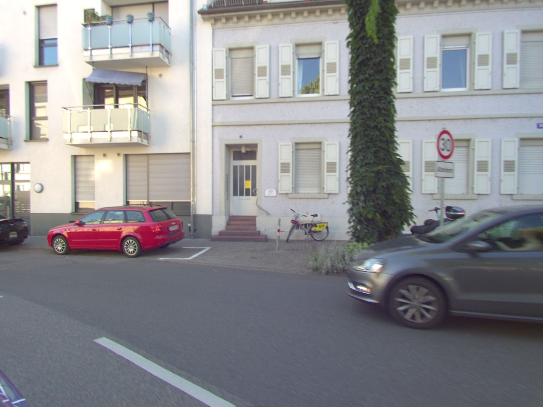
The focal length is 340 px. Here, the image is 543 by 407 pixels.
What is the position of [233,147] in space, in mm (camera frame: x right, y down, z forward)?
(-1444, -2084, 12895)

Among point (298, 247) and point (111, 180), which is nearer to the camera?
point (298, 247)

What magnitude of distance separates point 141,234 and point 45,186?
7.50 metres

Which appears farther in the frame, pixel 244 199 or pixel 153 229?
pixel 244 199

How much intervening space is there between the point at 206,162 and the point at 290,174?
328 cm

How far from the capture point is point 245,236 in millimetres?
12447

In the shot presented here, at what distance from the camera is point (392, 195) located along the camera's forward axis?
23.8 ft

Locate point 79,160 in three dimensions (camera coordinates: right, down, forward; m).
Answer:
(-8.03, -1.74, 13.92)

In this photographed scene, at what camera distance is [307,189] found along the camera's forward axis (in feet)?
41.9

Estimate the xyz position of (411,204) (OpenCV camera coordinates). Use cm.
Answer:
(298, 1, 733)

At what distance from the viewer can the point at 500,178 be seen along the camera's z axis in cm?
1184

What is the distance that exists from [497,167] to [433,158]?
82.7 inches

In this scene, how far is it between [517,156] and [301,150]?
727 centimetres

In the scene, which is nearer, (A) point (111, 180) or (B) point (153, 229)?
(B) point (153, 229)

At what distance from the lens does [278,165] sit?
1268 centimetres

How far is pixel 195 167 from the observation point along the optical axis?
13.0 m

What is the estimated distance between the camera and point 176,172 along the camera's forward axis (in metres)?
13.4

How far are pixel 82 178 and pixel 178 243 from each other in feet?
21.8

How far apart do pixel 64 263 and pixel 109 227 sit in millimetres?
1485

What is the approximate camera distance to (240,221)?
1330 centimetres

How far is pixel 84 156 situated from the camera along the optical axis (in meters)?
13.7

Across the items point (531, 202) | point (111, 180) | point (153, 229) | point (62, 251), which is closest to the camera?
point (153, 229)

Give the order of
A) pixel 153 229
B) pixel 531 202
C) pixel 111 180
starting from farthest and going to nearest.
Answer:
pixel 111 180, pixel 531 202, pixel 153 229
